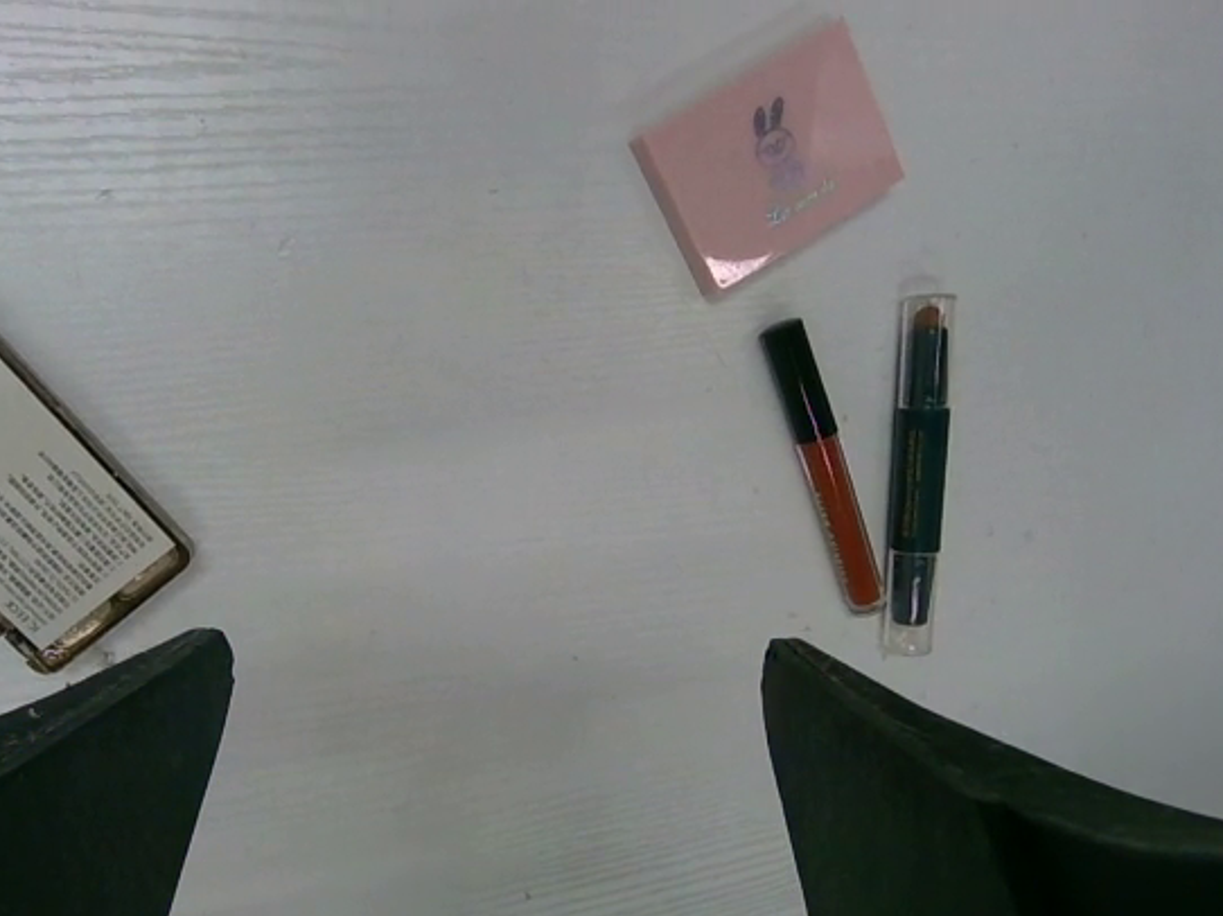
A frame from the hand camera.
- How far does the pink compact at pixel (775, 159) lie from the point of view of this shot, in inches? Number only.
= 10.2
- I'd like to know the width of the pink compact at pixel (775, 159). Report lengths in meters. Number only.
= 0.052
